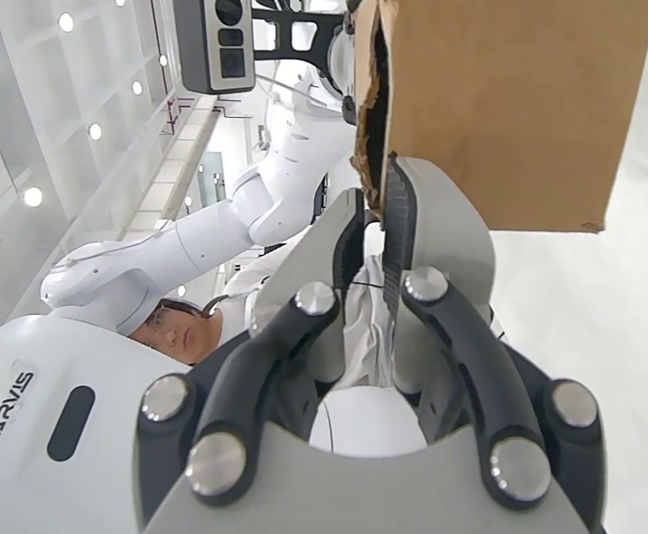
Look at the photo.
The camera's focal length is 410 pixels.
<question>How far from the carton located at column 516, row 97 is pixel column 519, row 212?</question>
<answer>40 millimeters</answer>
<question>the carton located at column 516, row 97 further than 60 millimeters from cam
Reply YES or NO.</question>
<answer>YES</answer>
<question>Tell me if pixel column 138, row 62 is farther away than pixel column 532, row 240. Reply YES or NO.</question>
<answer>YES</answer>
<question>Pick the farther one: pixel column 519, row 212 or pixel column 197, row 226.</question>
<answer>pixel column 197, row 226</answer>
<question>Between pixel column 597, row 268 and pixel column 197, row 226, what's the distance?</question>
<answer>477 millimeters</answer>
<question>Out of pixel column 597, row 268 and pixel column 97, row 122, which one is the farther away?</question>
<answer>pixel column 97, row 122</answer>
